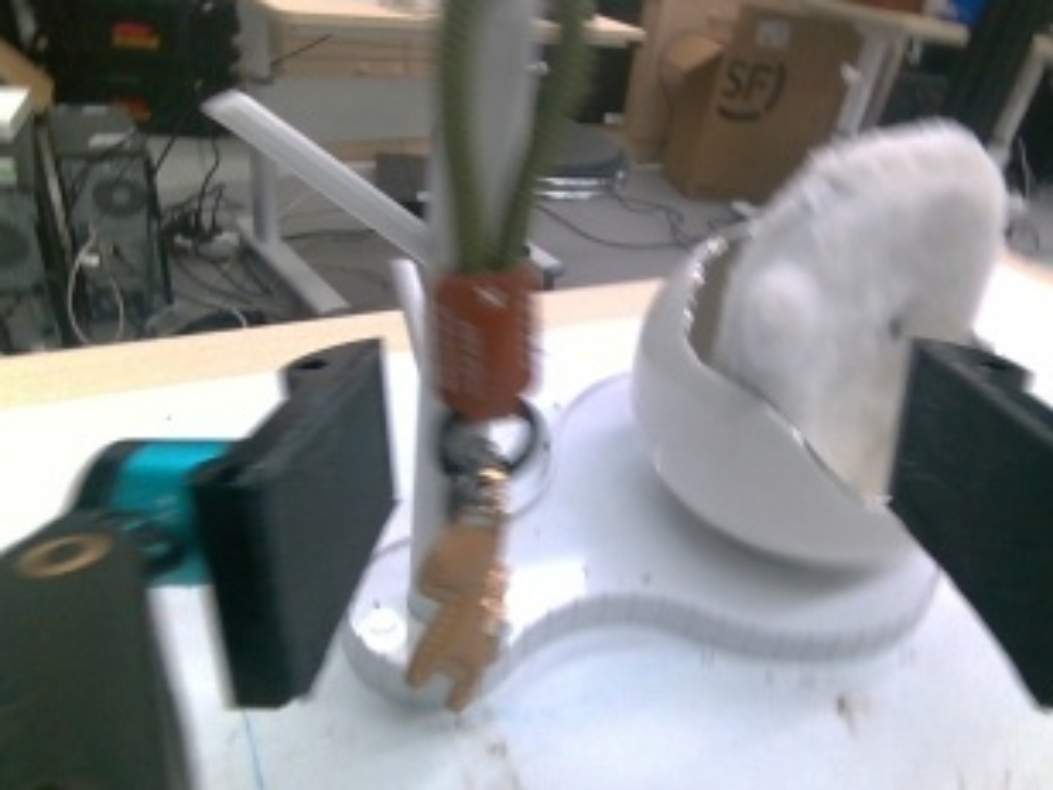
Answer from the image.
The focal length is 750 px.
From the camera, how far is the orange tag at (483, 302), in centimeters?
16.2 cm.
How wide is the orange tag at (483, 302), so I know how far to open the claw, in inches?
0.8 in.
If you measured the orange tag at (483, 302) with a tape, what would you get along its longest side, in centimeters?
3.4 cm.
